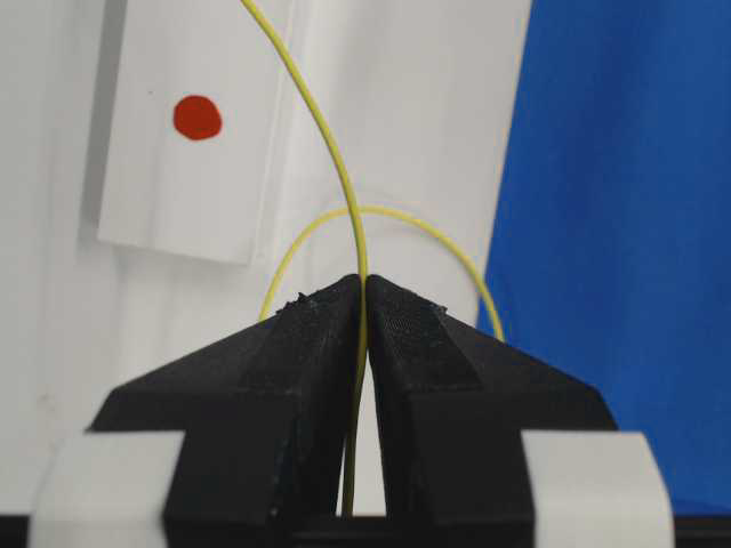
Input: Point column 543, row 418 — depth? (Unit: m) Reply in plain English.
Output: Point column 543, row 418 has a depth from the camera of 0.075 m.
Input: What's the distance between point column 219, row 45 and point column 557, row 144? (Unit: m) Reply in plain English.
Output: The vector from point column 219, row 45 to point column 557, row 144 has a length of 0.131 m.
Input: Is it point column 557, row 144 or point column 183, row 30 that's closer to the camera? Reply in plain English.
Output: Looking at point column 557, row 144 and point column 183, row 30, the camera sits closer to point column 183, row 30.
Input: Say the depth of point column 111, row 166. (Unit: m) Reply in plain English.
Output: In this image, the depth of point column 111, row 166 is roughly 0.249 m.
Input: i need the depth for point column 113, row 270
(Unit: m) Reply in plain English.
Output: Point column 113, row 270 lies at roughly 0.270 m from the camera.
